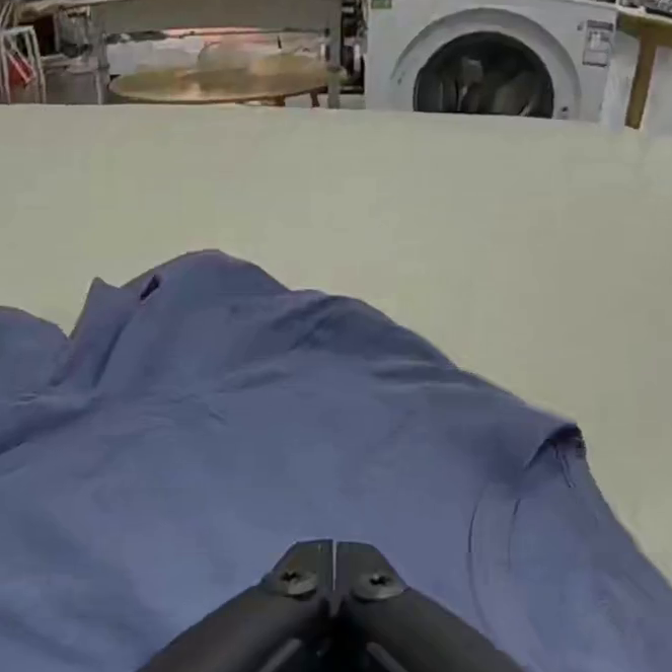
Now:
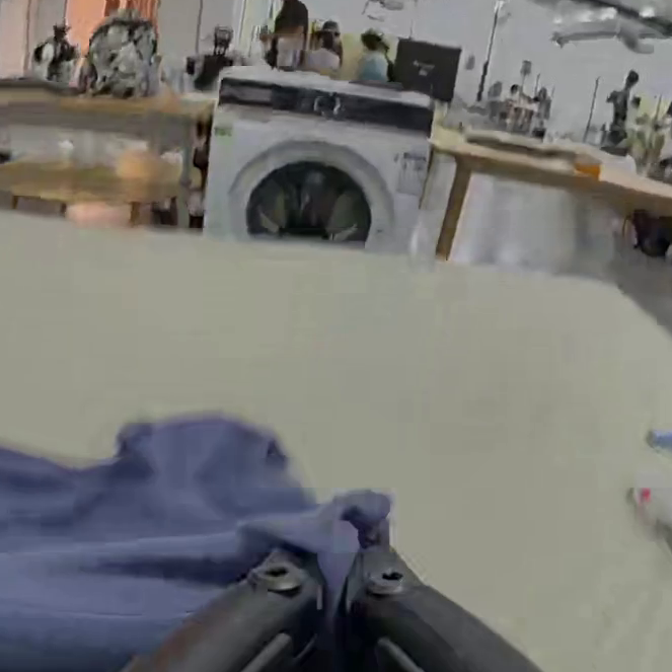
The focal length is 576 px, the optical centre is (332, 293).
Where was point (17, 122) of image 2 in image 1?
[134, 34]
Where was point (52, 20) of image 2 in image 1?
out of view
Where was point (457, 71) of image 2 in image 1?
out of view
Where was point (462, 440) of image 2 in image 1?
out of view
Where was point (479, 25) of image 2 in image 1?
out of view
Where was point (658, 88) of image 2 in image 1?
out of view
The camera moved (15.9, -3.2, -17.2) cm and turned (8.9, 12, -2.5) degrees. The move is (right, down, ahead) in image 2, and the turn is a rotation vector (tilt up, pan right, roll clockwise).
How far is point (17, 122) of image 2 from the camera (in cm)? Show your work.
Match in image 1: (134, 34)
Lens distortion: too large to triangulate
Estimated depth ≈ 153.9 cm
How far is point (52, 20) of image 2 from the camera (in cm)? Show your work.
Match in image 1: out of view, so can't triangulate
Estimated depth ≈ 561.6 cm
